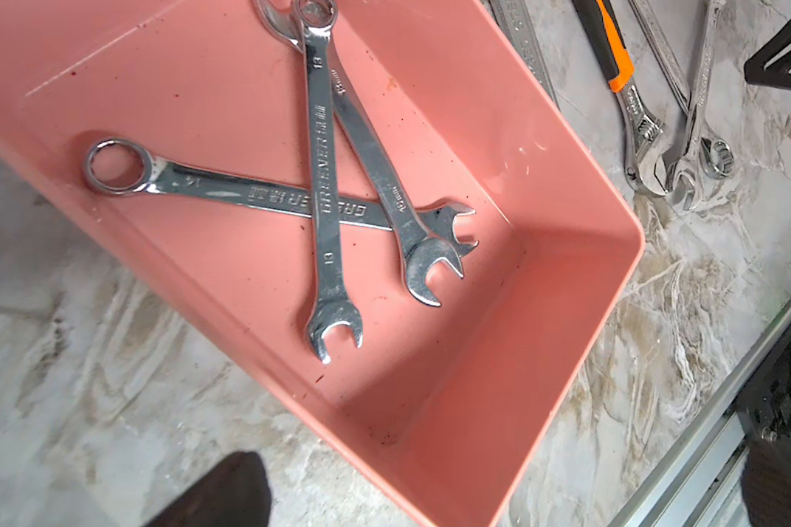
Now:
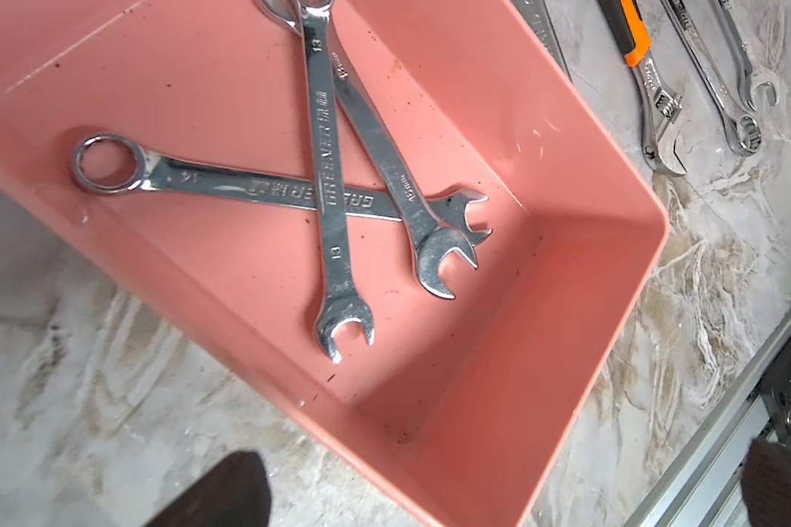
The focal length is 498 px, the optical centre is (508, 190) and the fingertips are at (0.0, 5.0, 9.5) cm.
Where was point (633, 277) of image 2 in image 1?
[610, 289]
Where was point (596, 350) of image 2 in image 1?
[573, 356]
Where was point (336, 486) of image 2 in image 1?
[321, 484]
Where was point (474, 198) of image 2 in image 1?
[462, 211]
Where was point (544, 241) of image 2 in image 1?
[528, 255]
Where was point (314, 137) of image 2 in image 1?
[312, 148]
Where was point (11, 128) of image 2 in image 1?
[28, 130]
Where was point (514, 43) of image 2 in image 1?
[504, 67]
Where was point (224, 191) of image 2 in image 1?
[224, 196]
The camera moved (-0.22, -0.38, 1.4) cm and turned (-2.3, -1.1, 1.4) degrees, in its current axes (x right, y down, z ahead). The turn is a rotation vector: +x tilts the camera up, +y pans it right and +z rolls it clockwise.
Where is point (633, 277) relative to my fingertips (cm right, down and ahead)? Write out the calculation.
Match in image 1: (610, 289)
Lens distortion: small, but non-square pixels can throw off triangulation
Depth: about 22.4 cm
Right of the camera: about 5.6 cm
Down from the camera: about 3.6 cm
From the fingertips = (right, down, depth) - fingertips = (5.6, 3.6, 22.4) - (0.0, 5.0, 9.5) = (5.6, -1.4, 12.9) cm
Would closing now pinch that exact spot? no
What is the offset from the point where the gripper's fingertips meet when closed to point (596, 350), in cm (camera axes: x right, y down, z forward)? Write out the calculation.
Match in image 1: (573, 356)
Lens distortion: small, but non-square pixels can throw off triangulation
Depth: about 20.9 cm
Right of the camera: about 3.7 cm
Down from the camera: about 6.3 cm
From the fingertips = (right, down, depth) - fingertips = (3.7, 6.3, 20.9) - (0.0, 5.0, 9.5) = (3.7, 1.3, 11.4) cm
Would closing now pinch that exact spot? no
